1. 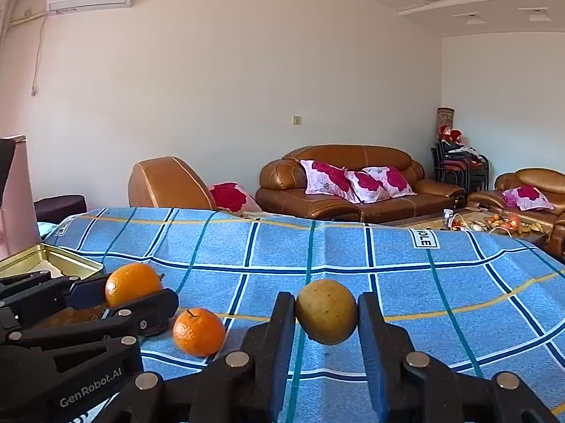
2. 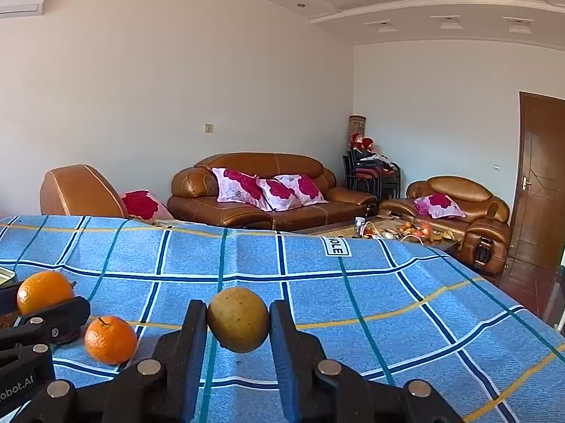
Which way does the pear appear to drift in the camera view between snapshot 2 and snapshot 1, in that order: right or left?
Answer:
right
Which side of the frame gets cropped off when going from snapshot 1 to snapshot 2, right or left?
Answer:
left
